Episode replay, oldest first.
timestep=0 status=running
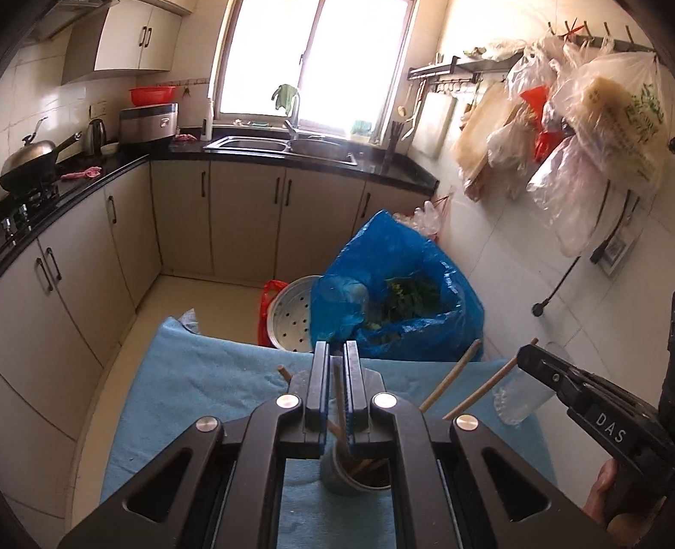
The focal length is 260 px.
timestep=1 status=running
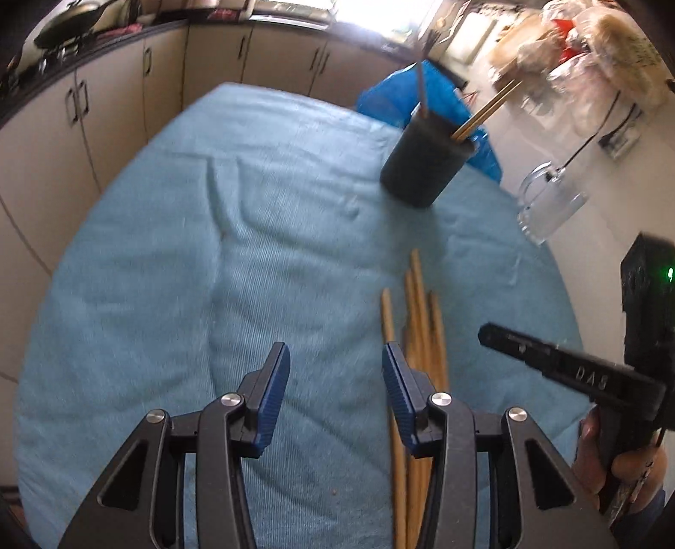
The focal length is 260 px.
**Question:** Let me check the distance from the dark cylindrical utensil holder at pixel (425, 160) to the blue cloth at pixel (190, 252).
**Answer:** It comes to 23.0 centimetres.

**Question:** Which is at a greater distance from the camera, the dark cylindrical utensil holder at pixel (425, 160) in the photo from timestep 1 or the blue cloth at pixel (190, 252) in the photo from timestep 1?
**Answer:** The dark cylindrical utensil holder is the farther one.

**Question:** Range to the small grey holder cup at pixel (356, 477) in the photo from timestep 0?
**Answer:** Estimated at 18.6 centimetres.

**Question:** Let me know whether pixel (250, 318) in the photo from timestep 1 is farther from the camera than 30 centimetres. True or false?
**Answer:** false

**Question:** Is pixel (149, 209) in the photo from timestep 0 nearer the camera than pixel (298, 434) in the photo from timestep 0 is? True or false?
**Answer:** false

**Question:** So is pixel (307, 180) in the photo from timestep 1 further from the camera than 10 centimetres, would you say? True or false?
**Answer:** true

